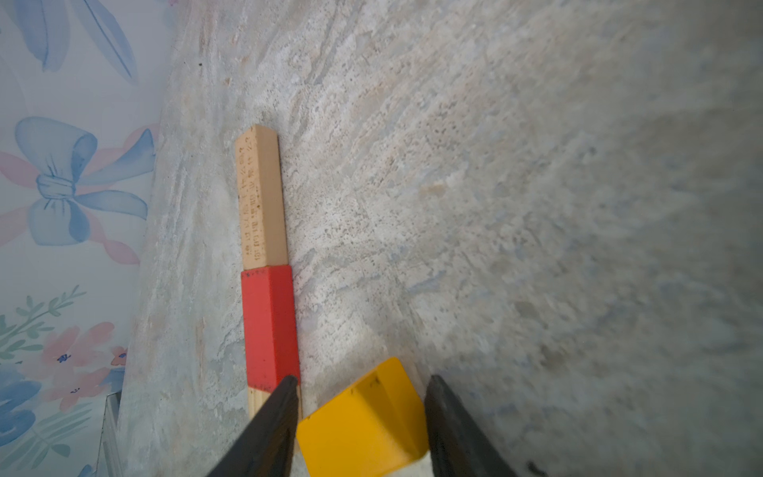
Query: In the end effector's frame, what displacement reaches the small wood block at (258, 163) in inches?
Result: 2.3 left, then 2.2 up, then 3.3 forward
Query: On which side, left or right, of the fingers is the red block at (266, 284)?
Result: left
Query: What is the forward (approach-axis) distance from the jaw tips to the red block at (266, 284) in inches?
Result: 2.0
Query: Up or down relative to the camera picture to get the arm pointing at the yellow block at (364, 436)?
Result: down
